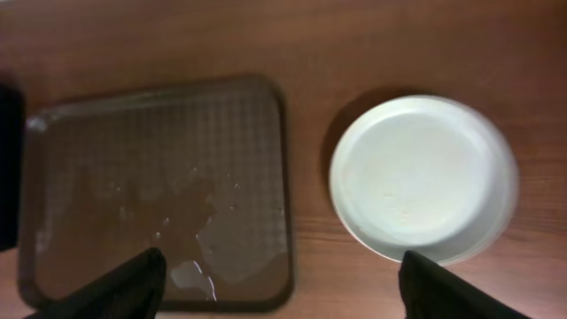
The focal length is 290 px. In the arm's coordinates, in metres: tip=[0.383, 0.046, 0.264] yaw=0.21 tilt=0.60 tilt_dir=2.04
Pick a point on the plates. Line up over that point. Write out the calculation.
Plates: pixel (424, 178)
Spot straight below the gripper: (318, 217)
Offset right in the image ≈ 0.125 m
Offset up in the image ≈ 0.048 m
Image right, in the arm's axes = (cos(yaw), sin(yaw)) = (cos(0.21), sin(0.21)) = (0.978, 0.208)
Image up, in the arm's axes = (-sin(yaw), cos(yaw)) = (-0.208, 0.978)
Move = offset right · image right + offset up · image up = 0.125 · (0.978, 0.208) + 0.048 · (-0.208, 0.978) = (0.112, 0.073) m
Target = tip + move = (0.383, 0.046) + (0.112, 0.073) = (0.495, 0.119) m
Distance to move = √(0.112² + 0.073²) = 0.134 m
Already lined up (within 0.02 m)? 0.134 ≥ 0.02, so no
